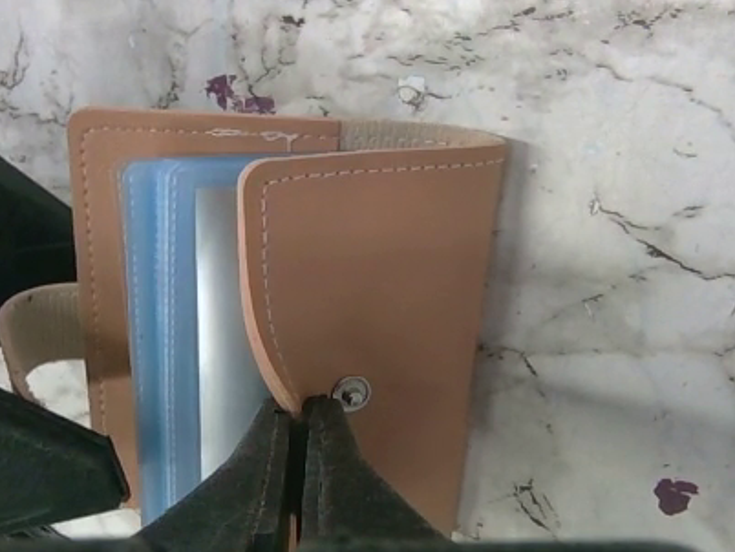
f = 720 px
Sideways, where's the blue-grey translucent pocket @ (196, 377) compared to the fingertips?

left: 22 mm

the wallet @ (366, 216) less than 89 mm from the end effector fingertips
Write 1 for yes and 0 for no.

1

